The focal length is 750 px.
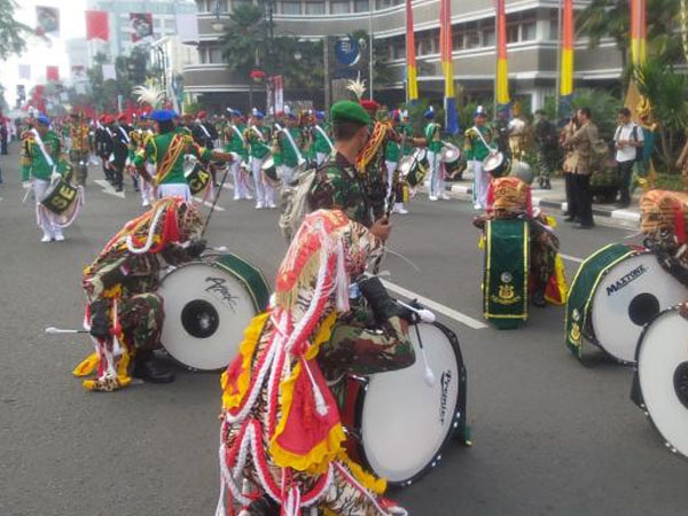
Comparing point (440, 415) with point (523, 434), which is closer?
point (440, 415)

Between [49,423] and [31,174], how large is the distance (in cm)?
781

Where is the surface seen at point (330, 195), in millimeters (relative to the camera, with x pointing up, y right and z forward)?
(308, -65, 3693)

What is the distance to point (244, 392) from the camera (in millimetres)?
2701

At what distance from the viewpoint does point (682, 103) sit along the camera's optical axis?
12.3 meters

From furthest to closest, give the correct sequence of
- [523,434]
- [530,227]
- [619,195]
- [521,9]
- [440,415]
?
[521,9], [619,195], [530,227], [523,434], [440,415]

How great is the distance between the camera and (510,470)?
154 inches

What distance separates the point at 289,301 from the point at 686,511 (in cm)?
222

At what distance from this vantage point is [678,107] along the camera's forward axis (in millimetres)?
12320

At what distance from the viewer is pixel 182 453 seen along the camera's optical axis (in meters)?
4.21

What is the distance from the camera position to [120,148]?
19453 millimetres

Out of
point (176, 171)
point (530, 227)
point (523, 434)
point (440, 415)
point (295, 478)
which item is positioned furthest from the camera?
point (176, 171)

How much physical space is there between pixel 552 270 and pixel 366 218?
3425mm

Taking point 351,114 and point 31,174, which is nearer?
point 351,114

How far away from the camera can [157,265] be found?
516 cm

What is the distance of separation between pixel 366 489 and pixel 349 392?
0.44 metres

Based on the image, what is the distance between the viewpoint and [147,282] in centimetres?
513

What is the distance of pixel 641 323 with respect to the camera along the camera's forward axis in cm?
511

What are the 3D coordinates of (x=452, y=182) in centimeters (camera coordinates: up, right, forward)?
(183, 263, 1823)

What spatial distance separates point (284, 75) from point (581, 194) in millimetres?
40784

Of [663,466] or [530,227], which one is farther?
[530,227]

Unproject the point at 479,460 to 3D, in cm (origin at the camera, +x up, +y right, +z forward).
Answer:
(-109, 73, 403)

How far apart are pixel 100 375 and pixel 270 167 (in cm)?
990
